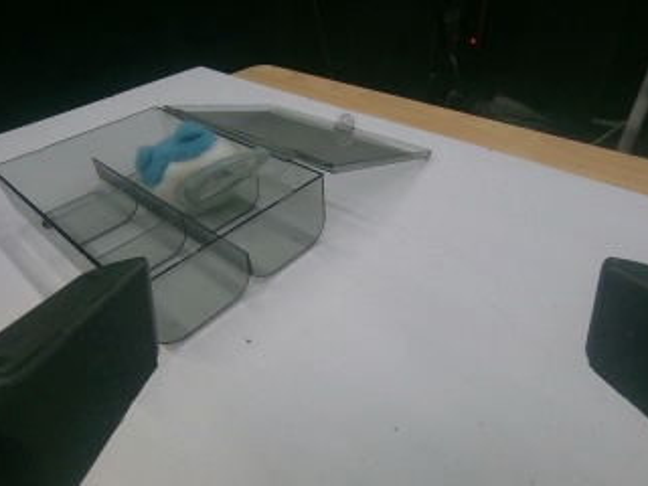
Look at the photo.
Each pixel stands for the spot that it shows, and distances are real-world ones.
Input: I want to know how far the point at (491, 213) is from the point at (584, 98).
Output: 1610 millimeters
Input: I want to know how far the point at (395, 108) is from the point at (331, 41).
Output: 1032 millimeters
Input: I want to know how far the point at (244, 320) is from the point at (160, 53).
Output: 828 millimeters
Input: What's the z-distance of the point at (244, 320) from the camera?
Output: 229 millimeters
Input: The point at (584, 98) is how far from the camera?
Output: 1579 millimeters
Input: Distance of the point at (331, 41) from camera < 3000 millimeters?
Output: Yes
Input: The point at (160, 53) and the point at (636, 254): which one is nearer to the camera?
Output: The point at (636, 254)
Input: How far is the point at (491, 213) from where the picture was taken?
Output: 292 millimeters
